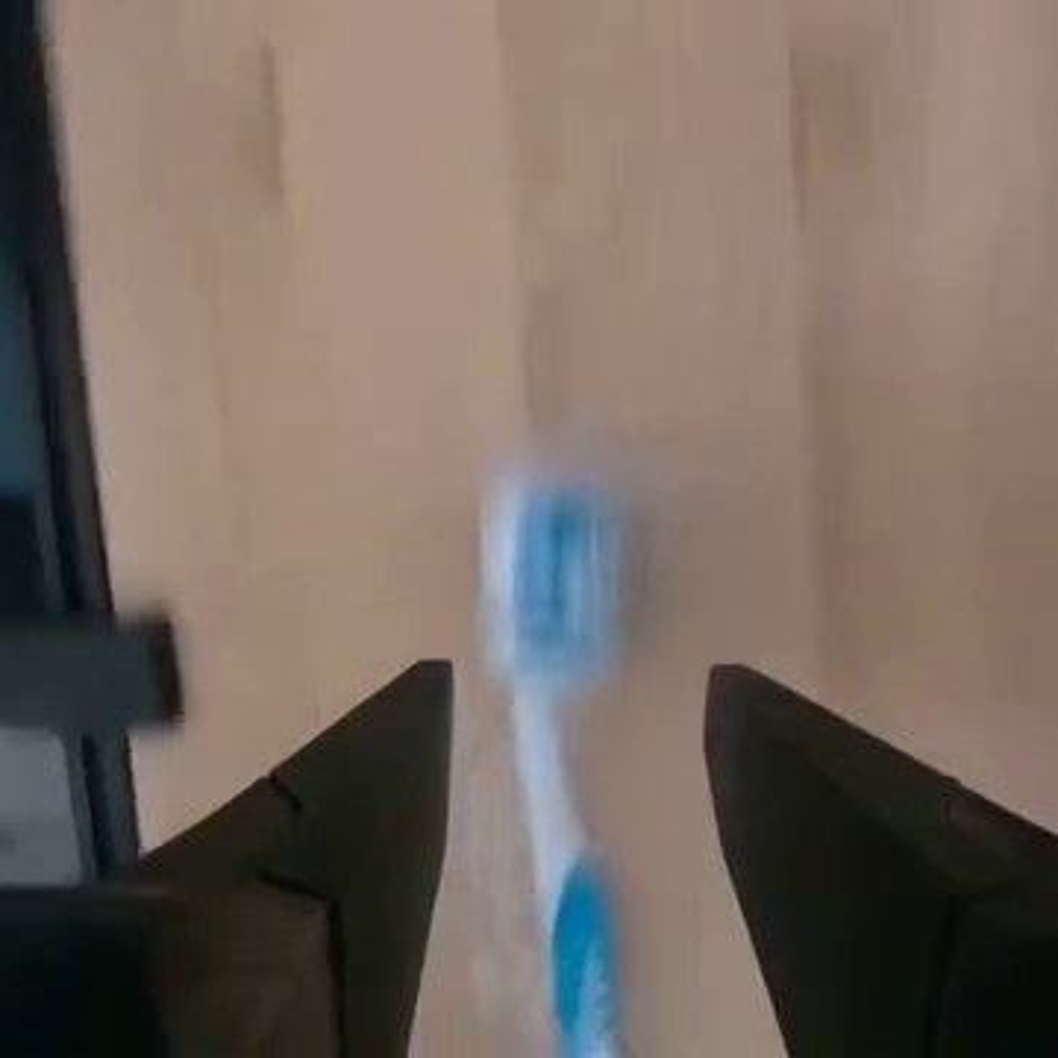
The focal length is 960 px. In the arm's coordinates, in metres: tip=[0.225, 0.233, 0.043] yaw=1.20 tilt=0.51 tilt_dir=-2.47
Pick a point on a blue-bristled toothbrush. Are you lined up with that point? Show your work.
Blue-bristled toothbrush: pixel (551, 527)
Spot straight below the gripper: (707, 622)
Gap right in the picture ≈ -0.025 m
Gap up in the picture ≈ 0.014 m
Picture right, in the arm's axes = (cos(yaw), sin(yaw)) = (cos(1.20), sin(1.20)) = (0.362, 0.932)
Picture up, in the arm's axes = (-sin(yaw), cos(yaw)) = (-0.932, 0.362)
Move = gap right × picture right + gap up × picture up = -0.025 × (0.362, 0.932) + 0.014 × (-0.932, 0.362) = (-0.022, -0.018) m
Goal = tip + move = (0.225, 0.233) + (-0.022, -0.018) = (0.203, 0.215) m
Distance to move = √((-0.022)² + (-0.018)²) = 0.028 m
Lined up (within 0.02 m)? 0.028 ≥ 0.02, so no
